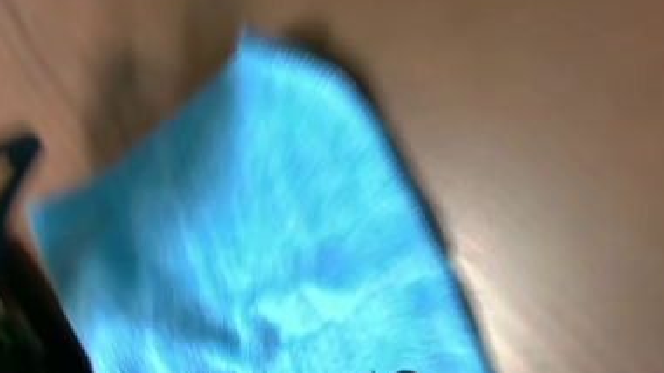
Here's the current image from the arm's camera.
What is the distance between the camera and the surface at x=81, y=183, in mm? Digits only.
395
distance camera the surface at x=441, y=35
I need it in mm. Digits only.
243
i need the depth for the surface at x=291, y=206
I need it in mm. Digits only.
285
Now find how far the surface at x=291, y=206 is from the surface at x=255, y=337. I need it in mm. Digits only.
71
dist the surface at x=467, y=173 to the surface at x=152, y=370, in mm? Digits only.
200
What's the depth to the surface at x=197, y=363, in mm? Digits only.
302
